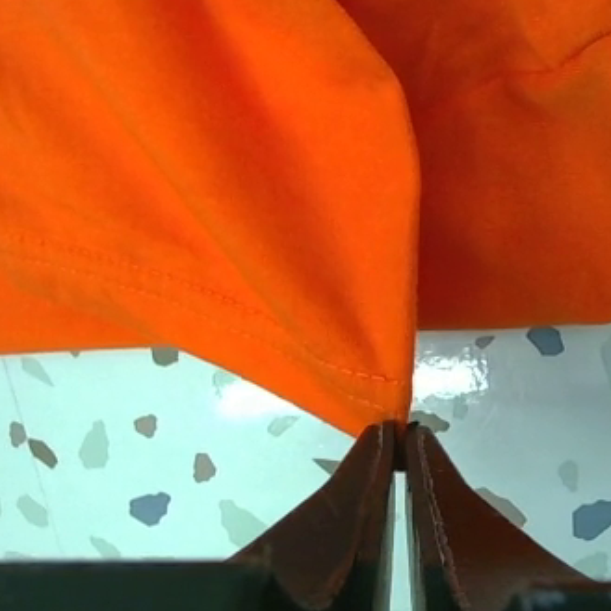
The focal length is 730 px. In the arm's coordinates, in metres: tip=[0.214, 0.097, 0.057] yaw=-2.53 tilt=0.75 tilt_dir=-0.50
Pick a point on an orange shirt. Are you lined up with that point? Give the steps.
Orange shirt: pixel (262, 177)
Spot straight below the gripper: (470, 385)
Offset right in the picture ~ -0.040 m
Offset up in the picture ~ 0.053 m
Picture right, in the arm's axes = (cos(yaw), sin(yaw)) = (cos(-2.53), sin(-2.53)) = (-0.819, -0.574)
Picture up, in the arm's axes = (-sin(yaw), cos(yaw)) = (0.574, -0.819)
Move = offset right * picture right + offset up * picture up = -0.040 * (-0.819, -0.574) + 0.053 * (0.574, -0.819) = (0.063, -0.020) m
Target = tip + move = (0.214, 0.097) + (0.063, -0.020) = (0.277, 0.077) m
Distance to move = sqrt(0.063**2 + (-0.020)**2) = 0.066 m
Lined up (within 0.02 m)? 0.066 >= 0.02, so no
